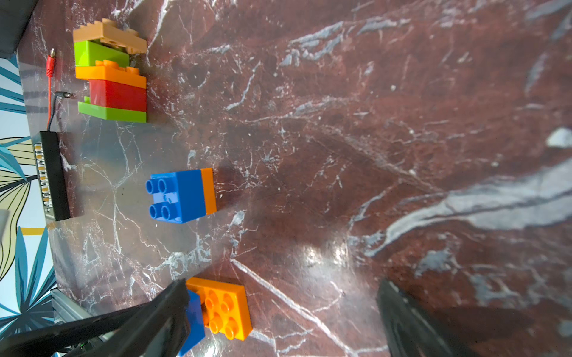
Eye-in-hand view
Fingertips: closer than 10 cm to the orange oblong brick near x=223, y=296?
yes

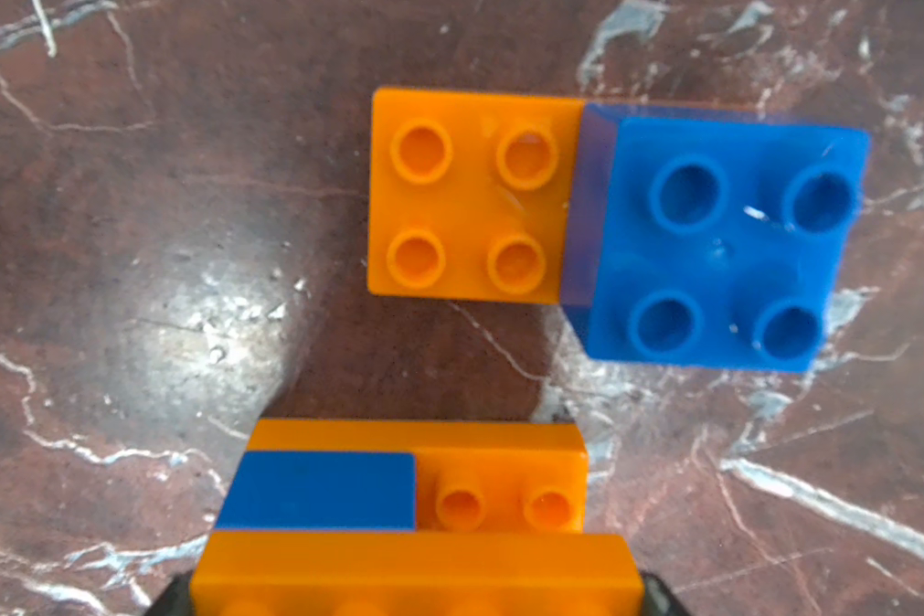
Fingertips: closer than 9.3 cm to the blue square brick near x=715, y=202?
yes

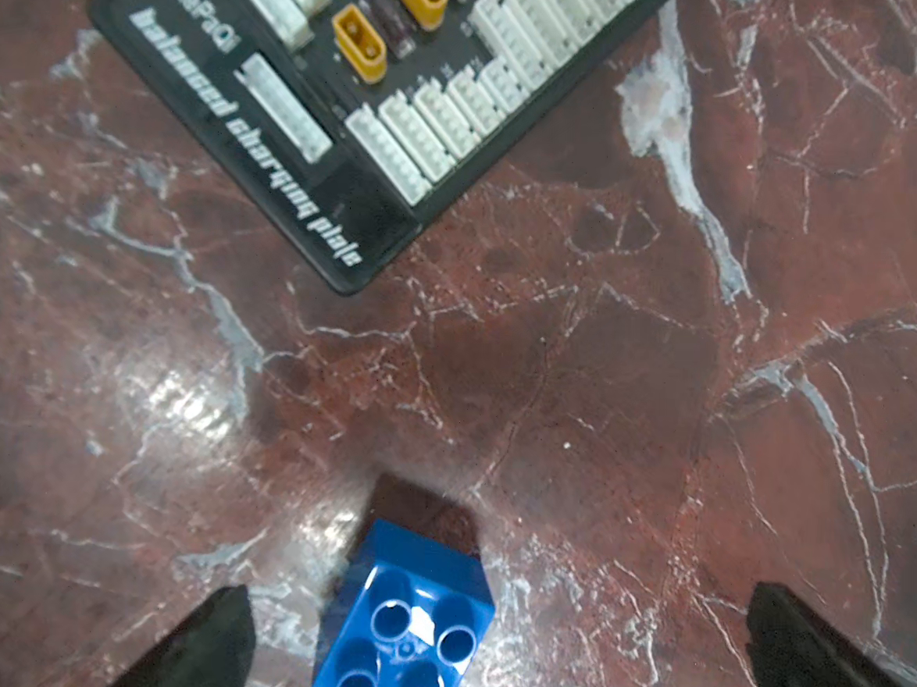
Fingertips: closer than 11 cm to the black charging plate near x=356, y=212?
yes

